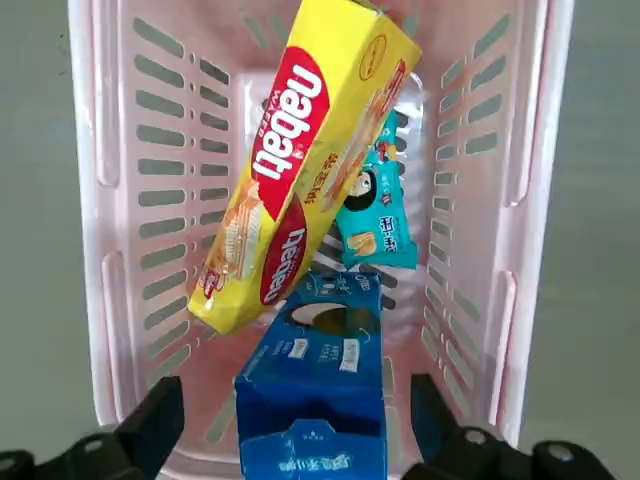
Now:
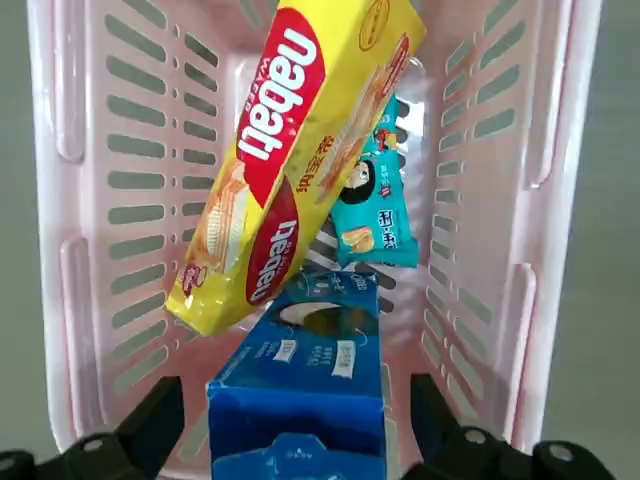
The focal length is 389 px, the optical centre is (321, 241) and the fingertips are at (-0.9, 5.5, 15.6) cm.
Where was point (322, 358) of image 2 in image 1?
[330, 355]
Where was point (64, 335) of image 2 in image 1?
[106, 336]
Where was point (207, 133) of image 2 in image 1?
[220, 147]
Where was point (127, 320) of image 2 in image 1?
[156, 322]
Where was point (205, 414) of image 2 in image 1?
[230, 404]
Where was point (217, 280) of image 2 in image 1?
[235, 285]
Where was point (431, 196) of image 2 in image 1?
[429, 202]
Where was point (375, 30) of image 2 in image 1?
[374, 62]
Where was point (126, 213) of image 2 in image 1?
[154, 227]
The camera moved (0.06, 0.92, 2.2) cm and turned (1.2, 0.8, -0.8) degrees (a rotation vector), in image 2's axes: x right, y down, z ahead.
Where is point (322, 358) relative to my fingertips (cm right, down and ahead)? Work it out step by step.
Match in image 1: (330, 355)
Lens distortion: small
Corrected for the turn = (330, 355) rotated by (-1.2, -0.8, 0.8) degrees = (323, 364)
Shift in y = 364 - 358 = 6 px, too small to triangulate
Depth ~ 14.8 cm
Right of the camera = (x - centre x) * depth / focal length = (322 - 321) * 14.8 / 389 = 0.0 cm
Down from the camera = (y - centre y) * depth / focal length = (358 - 241) * 14.8 / 389 = 4.5 cm
Offset = (right, down, depth) - fingertips = (0.0, 4.5, 14.8) - (-0.9, 5.5, 15.6) = (0.9, -1.0, -0.8) cm
Between the fingers? maybe
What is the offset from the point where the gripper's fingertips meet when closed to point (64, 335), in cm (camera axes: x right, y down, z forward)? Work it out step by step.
Match in image 1: (106, 336)
Lens distortion: small
Corrected for the turn = (106, 336) rotated by (-1.2, -0.8, 0.8) degrees = (96, 342)
Shift in x = 96 - 64 = 32 px
Pixels from centre = 96 - 321 = -225 px
Depth = (focal length * move right - pixels from centre * move ahead) / shift = (389 * 0.06 - (-225) * 2.2) / 32 = (23.34 - (-495)) / 32 = 518.34 / 32 = 16.2 cm
Right of the camera = (x - centre x) * depth / focal length = (64 - 321) * 16.2 / 389 = -10.7 cm
Down from the camera = (y - centre y) * depth / focal length = (335 - 241) * 16.2 / 389 = 3.9 cm
Offset = (right, down, depth) - fingertips = (-10.7, 3.9, 16.2) - (-0.9, 5.5, 15.6) = (-9.8, -1.6, 0.6) cm
Between the fingers? no
